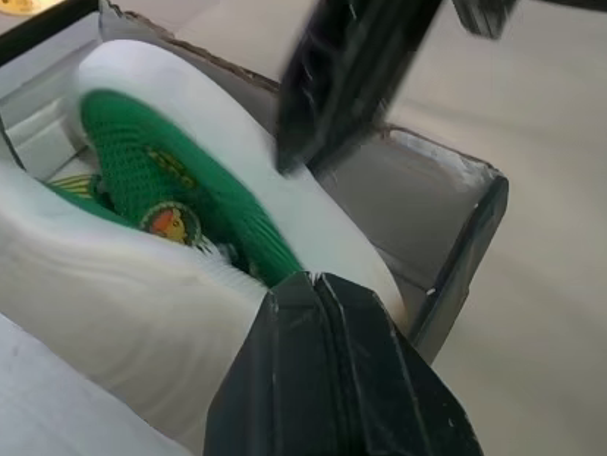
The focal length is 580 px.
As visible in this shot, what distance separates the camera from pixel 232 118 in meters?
0.18

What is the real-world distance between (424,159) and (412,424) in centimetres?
13.3

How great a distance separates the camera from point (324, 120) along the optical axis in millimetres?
168

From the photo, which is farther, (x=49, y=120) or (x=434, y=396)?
(x=49, y=120)

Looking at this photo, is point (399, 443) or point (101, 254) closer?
point (399, 443)

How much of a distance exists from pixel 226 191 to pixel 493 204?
0.265ft

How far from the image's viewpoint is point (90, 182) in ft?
0.68

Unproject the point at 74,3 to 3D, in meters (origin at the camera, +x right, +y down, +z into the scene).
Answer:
(-0.075, -0.074, 0.188)

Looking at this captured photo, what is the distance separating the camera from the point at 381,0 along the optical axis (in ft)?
0.50

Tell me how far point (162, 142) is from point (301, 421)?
135mm

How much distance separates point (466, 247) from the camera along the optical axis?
0.17 m

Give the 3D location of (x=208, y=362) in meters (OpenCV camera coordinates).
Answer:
(-0.024, 0.035, 0.145)

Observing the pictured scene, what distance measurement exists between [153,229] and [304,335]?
128 mm

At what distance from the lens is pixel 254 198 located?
0.558ft

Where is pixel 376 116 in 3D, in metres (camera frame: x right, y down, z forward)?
(0.022, -0.033, 0.177)

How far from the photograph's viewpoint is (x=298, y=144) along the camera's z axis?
17.5 centimetres

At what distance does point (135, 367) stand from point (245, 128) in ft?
0.26

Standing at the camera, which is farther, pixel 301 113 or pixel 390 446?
pixel 301 113

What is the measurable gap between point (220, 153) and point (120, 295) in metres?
0.05

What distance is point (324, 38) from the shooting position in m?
0.17

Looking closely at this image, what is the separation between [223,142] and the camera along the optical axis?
17.3 cm
